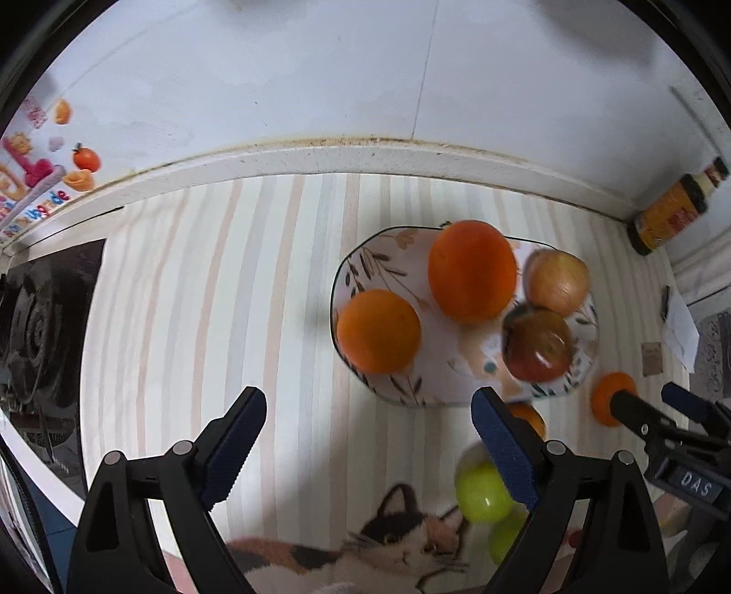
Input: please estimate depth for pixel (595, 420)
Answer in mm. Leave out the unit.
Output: 228
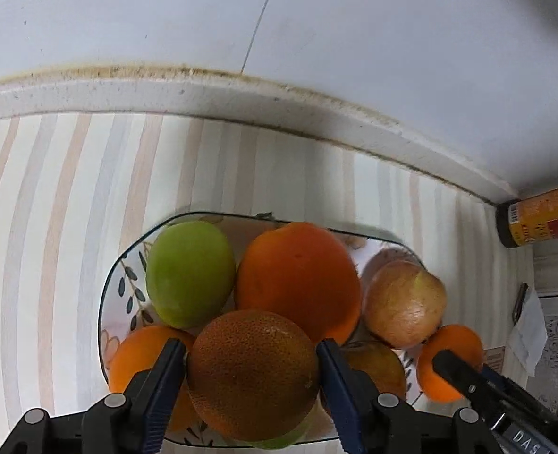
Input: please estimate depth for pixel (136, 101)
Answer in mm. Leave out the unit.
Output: 201
